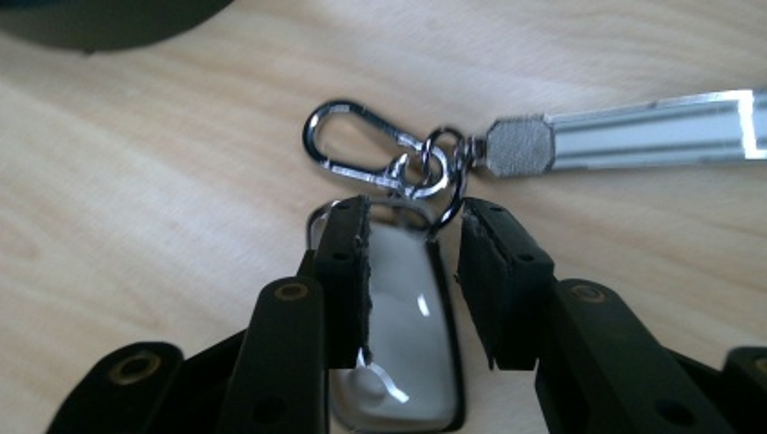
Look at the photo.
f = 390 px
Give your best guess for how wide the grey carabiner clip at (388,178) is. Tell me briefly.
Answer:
Close to 0.7 inches.
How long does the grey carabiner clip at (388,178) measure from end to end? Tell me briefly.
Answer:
My estimate is 1.8 inches.
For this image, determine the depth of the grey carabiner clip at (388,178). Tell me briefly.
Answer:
Roughly 4.7 inches.
